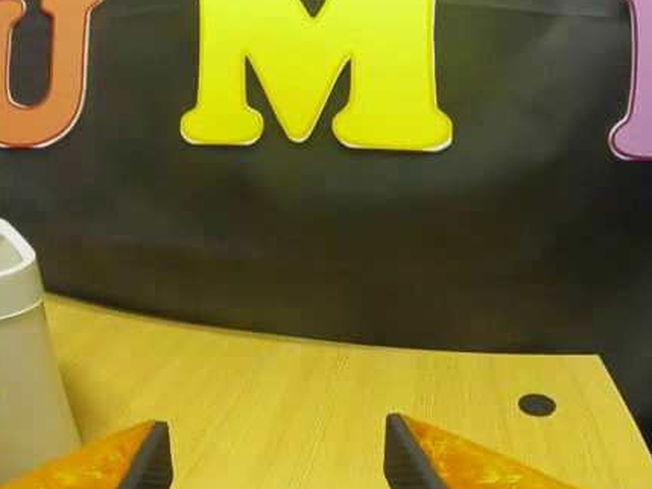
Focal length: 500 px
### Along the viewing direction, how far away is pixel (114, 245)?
28 inches from the camera.

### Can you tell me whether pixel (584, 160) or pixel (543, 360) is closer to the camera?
I'd say pixel (584, 160).

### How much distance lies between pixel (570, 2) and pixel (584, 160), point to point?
Around 9 inches.

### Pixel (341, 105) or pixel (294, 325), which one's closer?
Pixel (341, 105) is nearer the lens.

